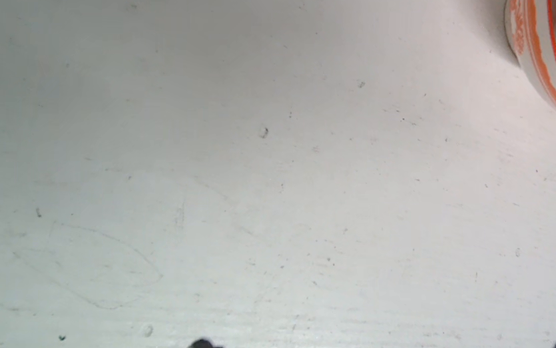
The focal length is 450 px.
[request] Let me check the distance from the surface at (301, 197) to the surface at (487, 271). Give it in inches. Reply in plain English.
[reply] The surface at (301, 197) and the surface at (487, 271) are 4.4 inches apart.
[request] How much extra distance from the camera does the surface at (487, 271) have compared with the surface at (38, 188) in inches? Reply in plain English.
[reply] In this image, the surface at (487, 271) is behind the surface at (38, 188) by roughly 2.1 inches.
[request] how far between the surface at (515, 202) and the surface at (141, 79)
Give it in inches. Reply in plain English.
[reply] The direct distance between the surface at (515, 202) and the surface at (141, 79) works out to 7.3 inches.
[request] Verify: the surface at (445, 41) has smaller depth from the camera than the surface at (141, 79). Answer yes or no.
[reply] No
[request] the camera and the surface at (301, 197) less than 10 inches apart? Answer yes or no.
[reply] Yes
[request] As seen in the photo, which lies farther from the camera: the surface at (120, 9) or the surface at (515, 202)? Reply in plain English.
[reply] When the surface at (120, 9) and the surface at (515, 202) are compared by camera distance, the farther is the surface at (515, 202).
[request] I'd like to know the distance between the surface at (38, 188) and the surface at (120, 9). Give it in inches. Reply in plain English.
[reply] The actual distance between the surface at (38, 188) and the surface at (120, 9) is close to 2.4 inches.
